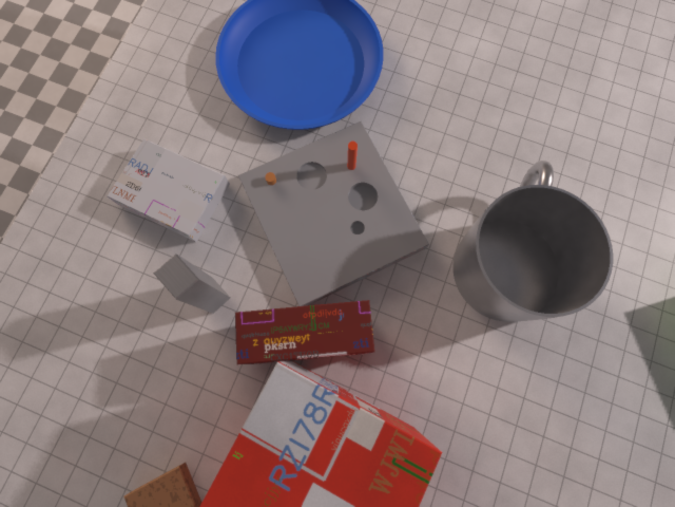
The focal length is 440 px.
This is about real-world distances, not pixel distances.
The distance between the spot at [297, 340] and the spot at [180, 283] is 8.2cm.
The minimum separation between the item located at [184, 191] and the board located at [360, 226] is 1.0cm.
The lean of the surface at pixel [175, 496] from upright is 90 deg.
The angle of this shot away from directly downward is 14 deg.
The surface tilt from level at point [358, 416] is 0 deg.
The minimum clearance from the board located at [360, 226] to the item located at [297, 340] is 0.6cm.
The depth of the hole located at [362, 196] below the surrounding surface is 0.8cm.
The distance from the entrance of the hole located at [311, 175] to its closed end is 0.4cm.
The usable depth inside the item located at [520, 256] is 6.5cm.
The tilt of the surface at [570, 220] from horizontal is 88 deg.
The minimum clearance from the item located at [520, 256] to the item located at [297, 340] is 7.6cm.
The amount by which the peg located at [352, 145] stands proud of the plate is 3.7cm.
